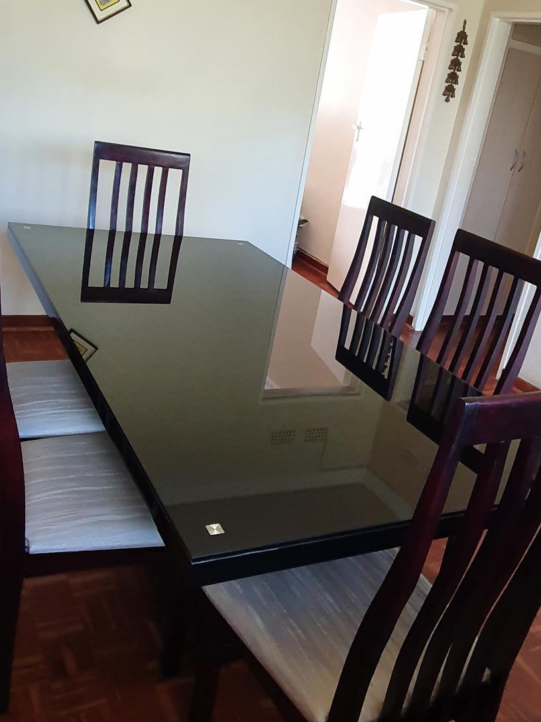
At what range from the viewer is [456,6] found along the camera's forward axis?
3888 millimetres

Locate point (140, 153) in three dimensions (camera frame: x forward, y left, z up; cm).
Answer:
(257, 49, 79)

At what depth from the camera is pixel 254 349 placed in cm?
174

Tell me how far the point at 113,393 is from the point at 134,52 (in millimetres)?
2413

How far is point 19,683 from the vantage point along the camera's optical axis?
1.58m

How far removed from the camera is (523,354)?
78.4 inches

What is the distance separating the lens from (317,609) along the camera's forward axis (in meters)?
1.28

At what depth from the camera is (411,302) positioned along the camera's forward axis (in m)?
2.20

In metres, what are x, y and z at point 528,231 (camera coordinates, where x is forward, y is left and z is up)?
(4.99, -1.95, 0.98)

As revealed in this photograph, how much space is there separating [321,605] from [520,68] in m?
4.16

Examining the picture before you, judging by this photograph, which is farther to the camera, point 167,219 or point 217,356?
point 167,219

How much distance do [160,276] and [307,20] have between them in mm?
2053

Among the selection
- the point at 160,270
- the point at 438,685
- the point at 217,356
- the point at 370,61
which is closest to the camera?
the point at 438,685

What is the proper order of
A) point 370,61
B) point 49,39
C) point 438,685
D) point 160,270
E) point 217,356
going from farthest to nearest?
1. point 370,61
2. point 49,39
3. point 160,270
4. point 217,356
5. point 438,685

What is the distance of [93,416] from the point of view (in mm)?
1758

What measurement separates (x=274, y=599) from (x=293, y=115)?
2978mm

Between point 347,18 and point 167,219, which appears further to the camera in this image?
point 347,18

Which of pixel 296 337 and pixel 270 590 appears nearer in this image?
pixel 270 590

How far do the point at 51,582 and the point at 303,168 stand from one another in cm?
267

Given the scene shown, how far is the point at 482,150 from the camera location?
443cm

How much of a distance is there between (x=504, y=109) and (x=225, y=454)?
4041mm

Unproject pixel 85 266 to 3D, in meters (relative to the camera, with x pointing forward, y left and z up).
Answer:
(2.14, 0.58, 0.30)

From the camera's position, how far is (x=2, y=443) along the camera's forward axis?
131cm
